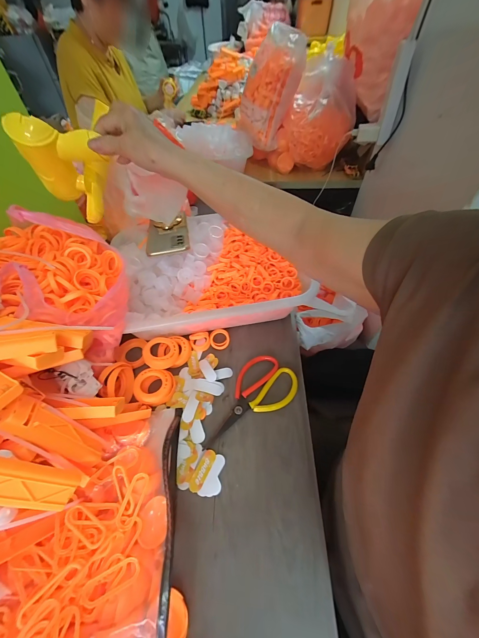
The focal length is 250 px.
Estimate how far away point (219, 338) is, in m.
0.46
